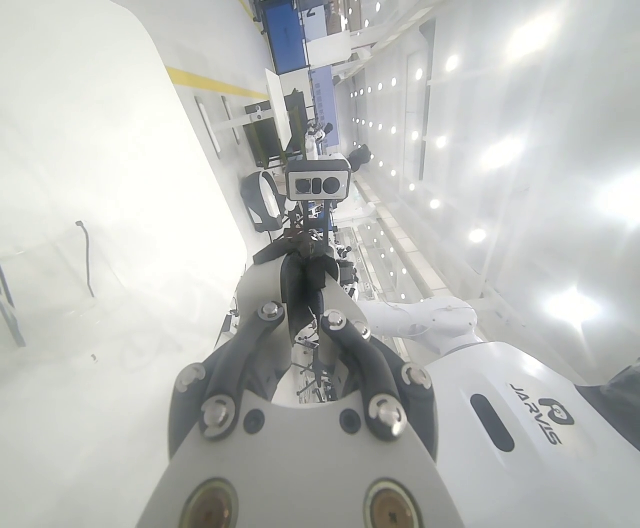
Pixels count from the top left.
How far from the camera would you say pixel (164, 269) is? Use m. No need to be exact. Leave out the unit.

0.4

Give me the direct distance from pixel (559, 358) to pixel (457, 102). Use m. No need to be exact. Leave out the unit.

5.0

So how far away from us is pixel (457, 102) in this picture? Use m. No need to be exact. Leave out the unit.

4.5

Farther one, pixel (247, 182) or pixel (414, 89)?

pixel (414, 89)

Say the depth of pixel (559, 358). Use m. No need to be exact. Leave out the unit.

3.7

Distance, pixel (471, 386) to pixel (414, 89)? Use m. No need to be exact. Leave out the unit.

7.2

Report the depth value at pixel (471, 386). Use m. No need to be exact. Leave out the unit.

0.4

